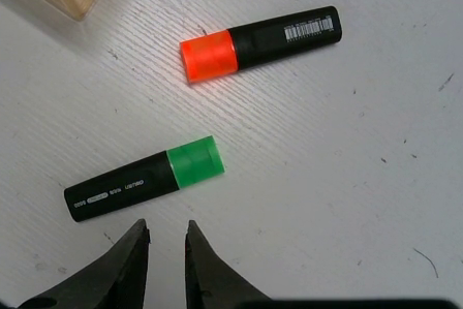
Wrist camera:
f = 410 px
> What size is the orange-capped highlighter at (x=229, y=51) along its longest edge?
Roughly 103 mm at its longest.
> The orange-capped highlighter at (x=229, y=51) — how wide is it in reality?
24 mm or so.
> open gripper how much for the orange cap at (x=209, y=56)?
About 32 mm across.
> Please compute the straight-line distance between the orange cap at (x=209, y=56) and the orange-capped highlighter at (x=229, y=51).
Best guess: 13 mm.
